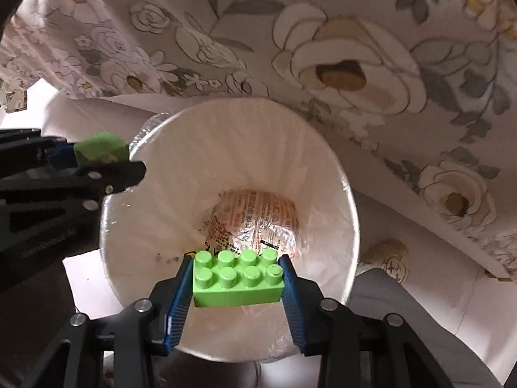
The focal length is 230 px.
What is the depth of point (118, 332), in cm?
5.8
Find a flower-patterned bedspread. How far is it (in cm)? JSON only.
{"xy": [404, 57], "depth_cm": 6.1}
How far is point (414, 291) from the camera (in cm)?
36.8
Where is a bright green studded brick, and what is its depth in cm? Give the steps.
Position in the image: (226, 280)
Opposite edges: (193, 279), (282, 276)
Size in the image = √((282 - 193)² + (279 - 276)²) = 89 px
Actual size ≈ 4.0 cm
Distance = focal length · actual size / size in the image = 230 · 4.0 / 89 = 10.3 cm
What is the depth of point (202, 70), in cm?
18.4
